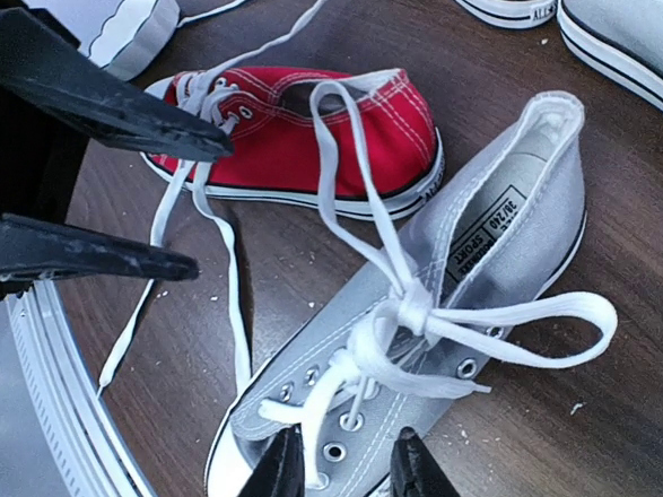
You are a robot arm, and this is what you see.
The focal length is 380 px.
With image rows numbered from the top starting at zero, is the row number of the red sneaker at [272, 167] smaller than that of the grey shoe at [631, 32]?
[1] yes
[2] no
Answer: [2] no
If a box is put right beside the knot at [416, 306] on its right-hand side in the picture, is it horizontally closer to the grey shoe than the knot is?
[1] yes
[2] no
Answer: [1] yes
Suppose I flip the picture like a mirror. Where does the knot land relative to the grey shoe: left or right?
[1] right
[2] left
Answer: [1] right
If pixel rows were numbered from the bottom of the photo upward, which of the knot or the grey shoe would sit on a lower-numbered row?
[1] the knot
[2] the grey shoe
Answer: [1] the knot
